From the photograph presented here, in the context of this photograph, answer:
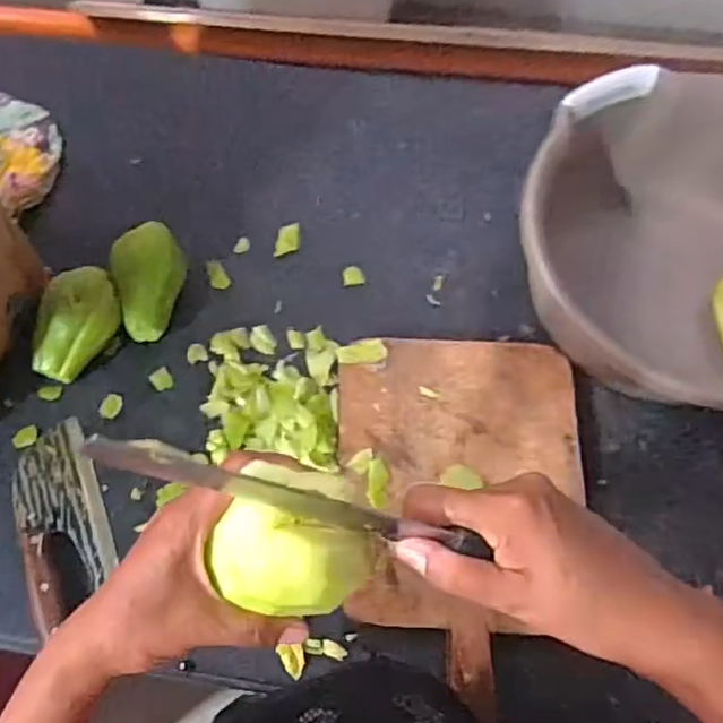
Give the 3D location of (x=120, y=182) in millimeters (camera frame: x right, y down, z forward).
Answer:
(-291, -211, 807)

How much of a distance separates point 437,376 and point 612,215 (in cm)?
29.9

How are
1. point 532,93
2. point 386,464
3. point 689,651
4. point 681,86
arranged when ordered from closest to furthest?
point 689,651 → point 386,464 → point 681,86 → point 532,93

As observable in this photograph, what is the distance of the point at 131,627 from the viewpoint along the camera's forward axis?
315mm

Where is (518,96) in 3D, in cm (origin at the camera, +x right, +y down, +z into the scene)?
(18.7, -32.9, 96.2)

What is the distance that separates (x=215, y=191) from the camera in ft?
2.664

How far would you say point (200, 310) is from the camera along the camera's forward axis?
761mm

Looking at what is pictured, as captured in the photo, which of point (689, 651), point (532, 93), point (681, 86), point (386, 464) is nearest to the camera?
point (689, 651)

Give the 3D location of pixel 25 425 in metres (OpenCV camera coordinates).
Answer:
(-0.357, 0.068, 0.674)

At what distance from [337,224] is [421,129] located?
0.603 ft

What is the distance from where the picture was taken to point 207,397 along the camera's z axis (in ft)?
2.356

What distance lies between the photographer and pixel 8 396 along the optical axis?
2.232ft

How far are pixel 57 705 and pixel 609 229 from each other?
77.7 cm

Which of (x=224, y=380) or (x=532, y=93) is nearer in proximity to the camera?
(x=224, y=380)

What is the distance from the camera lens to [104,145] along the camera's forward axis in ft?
2.674

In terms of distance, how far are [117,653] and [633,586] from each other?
241mm

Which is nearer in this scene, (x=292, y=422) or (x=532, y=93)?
(x=292, y=422)

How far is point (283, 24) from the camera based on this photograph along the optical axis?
1.498 metres

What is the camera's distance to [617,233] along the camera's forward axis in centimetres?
87.4

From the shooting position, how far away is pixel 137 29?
142.0 cm

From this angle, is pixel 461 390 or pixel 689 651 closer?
pixel 689 651

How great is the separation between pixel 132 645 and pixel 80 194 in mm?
643

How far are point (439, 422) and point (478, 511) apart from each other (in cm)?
40.2
